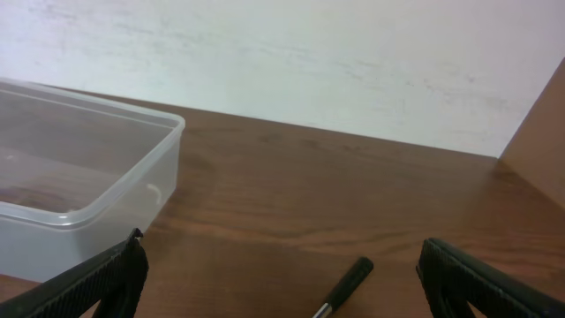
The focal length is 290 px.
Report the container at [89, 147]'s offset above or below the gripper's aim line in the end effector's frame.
Down 7.2 cm
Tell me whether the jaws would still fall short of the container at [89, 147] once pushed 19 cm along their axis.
Yes
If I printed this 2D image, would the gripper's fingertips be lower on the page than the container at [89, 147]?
Yes
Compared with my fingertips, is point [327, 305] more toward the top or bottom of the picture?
Bottom
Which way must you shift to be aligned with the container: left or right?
Left
